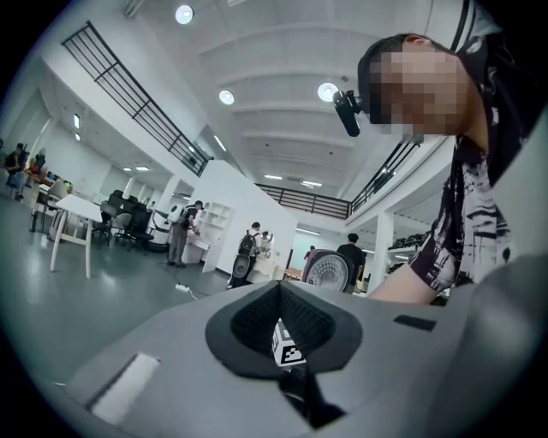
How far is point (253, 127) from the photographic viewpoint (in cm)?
549.9

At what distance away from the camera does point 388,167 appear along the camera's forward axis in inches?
93.38

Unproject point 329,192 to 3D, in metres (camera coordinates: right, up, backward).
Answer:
(3.769, 1.705, -8.591)

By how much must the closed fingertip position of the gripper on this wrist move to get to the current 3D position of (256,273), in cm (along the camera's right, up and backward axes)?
(-49.8, -141.1, -307.8)

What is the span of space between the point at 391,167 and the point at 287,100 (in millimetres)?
4252

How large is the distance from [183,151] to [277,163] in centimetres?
522.7

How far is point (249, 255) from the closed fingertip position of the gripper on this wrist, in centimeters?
258.6

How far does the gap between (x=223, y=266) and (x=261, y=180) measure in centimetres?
755.6

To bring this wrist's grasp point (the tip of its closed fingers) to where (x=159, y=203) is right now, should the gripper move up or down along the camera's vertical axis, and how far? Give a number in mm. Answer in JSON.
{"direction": "up", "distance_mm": 503}

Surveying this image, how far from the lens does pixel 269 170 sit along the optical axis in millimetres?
8504

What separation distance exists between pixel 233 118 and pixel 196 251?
6058 mm

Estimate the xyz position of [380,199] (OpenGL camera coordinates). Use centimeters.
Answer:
(224.2, 37.3, -230.3)

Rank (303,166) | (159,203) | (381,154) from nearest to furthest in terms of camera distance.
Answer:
(159,203)
(381,154)
(303,166)

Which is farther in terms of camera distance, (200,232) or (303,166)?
(303,166)

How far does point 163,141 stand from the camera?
2942 millimetres

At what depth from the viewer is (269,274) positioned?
2.797 metres

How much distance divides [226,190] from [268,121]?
12.356 feet

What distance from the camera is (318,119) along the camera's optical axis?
14.095 feet

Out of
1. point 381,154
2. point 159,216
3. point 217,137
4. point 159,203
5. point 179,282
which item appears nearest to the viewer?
point 179,282

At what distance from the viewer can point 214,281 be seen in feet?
8.635

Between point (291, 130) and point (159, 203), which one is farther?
point (291, 130)

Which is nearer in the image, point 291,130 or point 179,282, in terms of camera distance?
point 179,282

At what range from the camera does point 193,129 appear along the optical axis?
368.6 cm

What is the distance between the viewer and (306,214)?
484.0 centimetres

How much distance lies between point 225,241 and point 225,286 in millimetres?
1352

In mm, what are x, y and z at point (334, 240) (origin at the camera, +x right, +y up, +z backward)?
(2623, -1054, -5415)

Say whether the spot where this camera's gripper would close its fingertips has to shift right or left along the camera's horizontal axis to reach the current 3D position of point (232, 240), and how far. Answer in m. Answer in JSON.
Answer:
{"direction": "left", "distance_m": 1.237}
